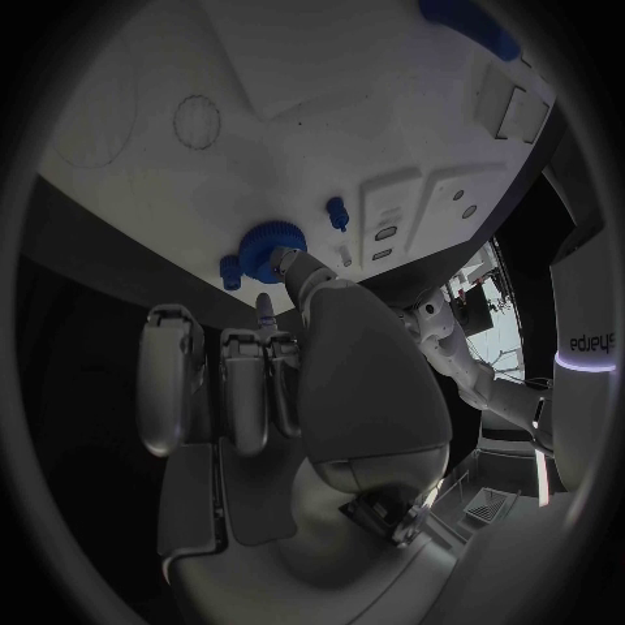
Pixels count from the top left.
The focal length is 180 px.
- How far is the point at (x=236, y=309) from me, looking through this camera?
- About 9.9 inches
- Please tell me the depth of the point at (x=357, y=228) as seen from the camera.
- About 6.2 inches
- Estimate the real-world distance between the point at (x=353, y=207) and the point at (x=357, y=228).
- About 1.0 inches
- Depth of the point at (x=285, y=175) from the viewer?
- About 3.8 inches
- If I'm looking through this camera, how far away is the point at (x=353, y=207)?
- About 5.2 inches
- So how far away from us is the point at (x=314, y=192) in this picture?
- About 4.4 inches
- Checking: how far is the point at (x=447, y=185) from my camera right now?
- About 4.4 inches
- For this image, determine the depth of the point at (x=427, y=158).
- About 3.7 inches
